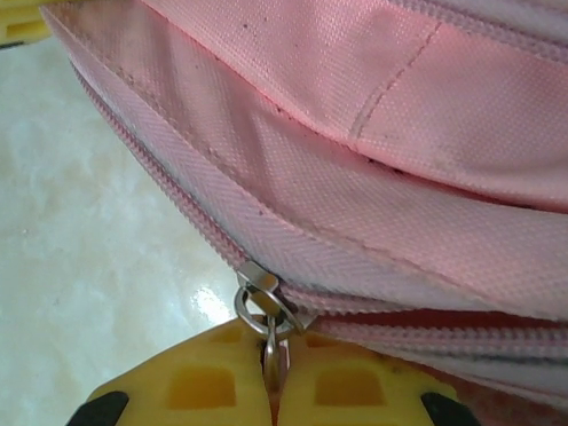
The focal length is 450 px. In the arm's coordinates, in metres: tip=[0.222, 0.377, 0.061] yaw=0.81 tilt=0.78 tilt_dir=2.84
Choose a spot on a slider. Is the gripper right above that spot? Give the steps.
Slider: pixel (258, 289)
Where the gripper would land: (344, 322)
Gap right in the picture ≈ 0.005 m, ignoring height (the point only appears left of the landing spot because of the viewpoint)
Gap up in the picture ≈ 0.012 m
Picture right, in the arm's axes = (cos(yaw), sin(yaw)) = (cos(0.81), sin(0.81)) = (0.689, 0.724)
Picture up, in the arm's axes = (-sin(yaw), cos(yaw)) = (-0.724, 0.689)
Move = gap right * picture right + gap up * picture up = 0.005 * (0.689, 0.724) + 0.012 * (-0.724, 0.689) = (-0.005, 0.012) m
New position = tip + move = (0.222, 0.377) + (-0.005, 0.012) = (0.217, 0.389) m
Distance to move = sqrt((-0.005)^2 + 0.012^2) = 0.013 m
Lined up (within 0.02 m)? 0.013 < 0.02, so yes
